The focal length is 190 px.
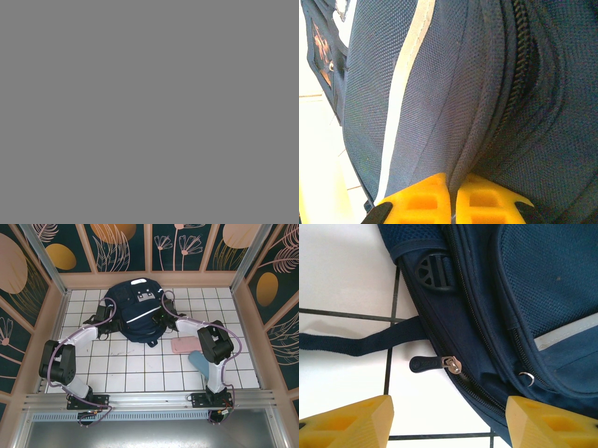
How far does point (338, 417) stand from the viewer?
0.235ft

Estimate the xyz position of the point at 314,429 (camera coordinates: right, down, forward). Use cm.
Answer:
(-4.5, 3.1, 6.1)

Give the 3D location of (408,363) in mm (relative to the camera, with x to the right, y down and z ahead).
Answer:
(-34, 24, 163)

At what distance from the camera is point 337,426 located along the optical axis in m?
0.07

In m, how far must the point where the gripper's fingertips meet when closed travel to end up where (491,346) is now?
0.06

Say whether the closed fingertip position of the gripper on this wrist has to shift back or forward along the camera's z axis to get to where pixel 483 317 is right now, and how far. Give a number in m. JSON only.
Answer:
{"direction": "forward", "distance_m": 0.038}

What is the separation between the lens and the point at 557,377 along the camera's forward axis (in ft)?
0.44

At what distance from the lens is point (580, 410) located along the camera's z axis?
15.6 cm

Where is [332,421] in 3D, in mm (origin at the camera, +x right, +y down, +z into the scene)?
(-44, 32, 70)

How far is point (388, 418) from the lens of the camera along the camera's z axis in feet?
0.29

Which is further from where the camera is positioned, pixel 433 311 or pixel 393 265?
pixel 393 265

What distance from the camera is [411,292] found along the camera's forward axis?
0.470 feet

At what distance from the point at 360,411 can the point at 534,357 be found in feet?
0.36

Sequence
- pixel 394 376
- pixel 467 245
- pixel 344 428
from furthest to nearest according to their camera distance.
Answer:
1. pixel 394 376
2. pixel 467 245
3. pixel 344 428

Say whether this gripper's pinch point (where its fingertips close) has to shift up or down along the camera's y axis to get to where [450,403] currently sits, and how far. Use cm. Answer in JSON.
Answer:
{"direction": "down", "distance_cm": 2.6}

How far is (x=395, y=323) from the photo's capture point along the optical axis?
0.539 feet

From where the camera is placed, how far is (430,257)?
13.4 cm

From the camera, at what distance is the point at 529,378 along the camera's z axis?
0.14 m

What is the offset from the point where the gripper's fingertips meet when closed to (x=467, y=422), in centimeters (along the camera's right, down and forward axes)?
(1.7, 4.5, 7.6)

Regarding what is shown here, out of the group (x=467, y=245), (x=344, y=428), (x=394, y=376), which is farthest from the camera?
(x=394, y=376)

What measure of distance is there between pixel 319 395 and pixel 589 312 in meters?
0.22

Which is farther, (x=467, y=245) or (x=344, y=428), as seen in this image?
(x=467, y=245)

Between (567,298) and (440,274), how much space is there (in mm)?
97

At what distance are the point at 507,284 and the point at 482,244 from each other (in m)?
0.04

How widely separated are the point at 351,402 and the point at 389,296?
3.73 inches

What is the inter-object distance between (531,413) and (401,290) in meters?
0.14
